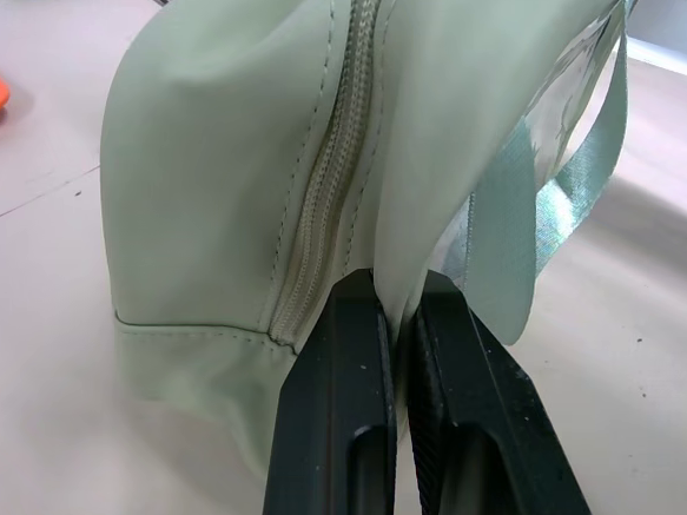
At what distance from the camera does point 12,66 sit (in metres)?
0.348

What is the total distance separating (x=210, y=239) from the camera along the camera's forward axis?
11.0cm

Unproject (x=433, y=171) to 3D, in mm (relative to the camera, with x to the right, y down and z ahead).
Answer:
(14, -13, 72)

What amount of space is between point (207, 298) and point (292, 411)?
0.064 metres

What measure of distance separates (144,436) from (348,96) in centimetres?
14.8

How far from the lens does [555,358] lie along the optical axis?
0.221 m

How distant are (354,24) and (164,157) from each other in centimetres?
5.0

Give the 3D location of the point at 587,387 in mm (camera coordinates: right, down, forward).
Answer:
(113, 60, 212)

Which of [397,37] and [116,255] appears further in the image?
[116,255]

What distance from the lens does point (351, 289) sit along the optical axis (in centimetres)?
7.8

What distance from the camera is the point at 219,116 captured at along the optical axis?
9.5 cm

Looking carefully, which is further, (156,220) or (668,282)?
(668,282)

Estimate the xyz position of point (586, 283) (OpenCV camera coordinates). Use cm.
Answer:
(13.8, 1.5, 26.0)

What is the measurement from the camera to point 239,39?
0.095 meters

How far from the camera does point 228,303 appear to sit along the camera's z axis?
0.393ft

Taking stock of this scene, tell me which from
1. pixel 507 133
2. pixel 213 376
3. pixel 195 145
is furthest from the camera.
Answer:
pixel 213 376

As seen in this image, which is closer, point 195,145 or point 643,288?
point 195,145

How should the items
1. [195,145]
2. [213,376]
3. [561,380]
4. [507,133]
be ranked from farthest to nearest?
[561,380], [213,376], [195,145], [507,133]

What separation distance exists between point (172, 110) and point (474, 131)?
0.063 m

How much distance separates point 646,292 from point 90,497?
0.287 metres

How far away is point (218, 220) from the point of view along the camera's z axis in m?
0.107

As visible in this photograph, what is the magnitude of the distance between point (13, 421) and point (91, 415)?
2.8 centimetres

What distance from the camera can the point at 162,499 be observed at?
0.520 ft
